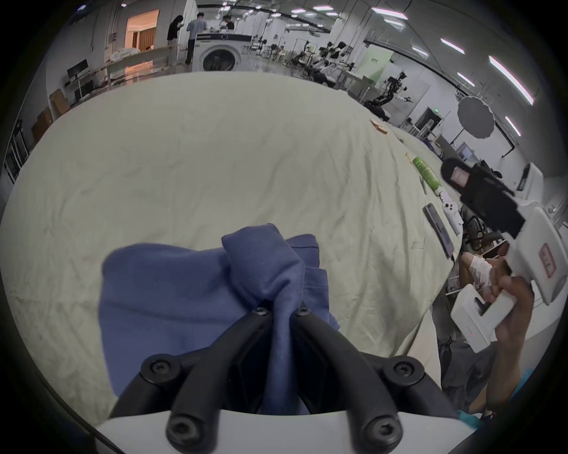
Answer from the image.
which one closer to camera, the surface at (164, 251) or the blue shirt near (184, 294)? blue shirt near (184, 294)
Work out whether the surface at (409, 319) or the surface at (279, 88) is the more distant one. surface at (279, 88)
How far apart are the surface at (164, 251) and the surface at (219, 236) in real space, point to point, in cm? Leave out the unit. 6.3
